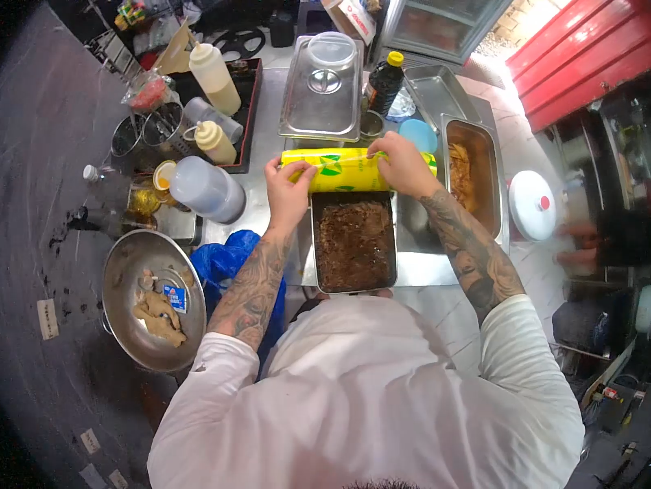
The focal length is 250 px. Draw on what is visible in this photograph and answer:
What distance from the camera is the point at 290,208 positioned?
421mm

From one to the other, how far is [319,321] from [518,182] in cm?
83.7

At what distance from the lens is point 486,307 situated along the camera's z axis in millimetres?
318

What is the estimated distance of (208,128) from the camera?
1.455 ft

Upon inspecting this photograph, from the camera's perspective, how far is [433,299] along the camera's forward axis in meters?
1.392

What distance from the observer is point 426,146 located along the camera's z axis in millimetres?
536

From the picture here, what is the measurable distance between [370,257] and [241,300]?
0.336 m

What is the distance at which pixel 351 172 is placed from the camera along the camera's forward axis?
466 millimetres

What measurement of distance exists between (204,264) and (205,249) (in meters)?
0.030

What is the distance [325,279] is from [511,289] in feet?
1.316

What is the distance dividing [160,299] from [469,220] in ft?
2.284

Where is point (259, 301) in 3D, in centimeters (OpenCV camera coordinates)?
(-10.6, 9.1, 38.3)

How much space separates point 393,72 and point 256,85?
1.266 feet

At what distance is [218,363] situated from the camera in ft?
0.935

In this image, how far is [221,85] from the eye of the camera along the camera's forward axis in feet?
1.572

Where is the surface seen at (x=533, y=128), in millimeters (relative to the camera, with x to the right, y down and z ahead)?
(1826, -1022, 1446)

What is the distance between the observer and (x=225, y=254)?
481 mm

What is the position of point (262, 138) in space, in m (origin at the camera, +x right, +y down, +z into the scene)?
(-0.181, -0.294, 0.642)
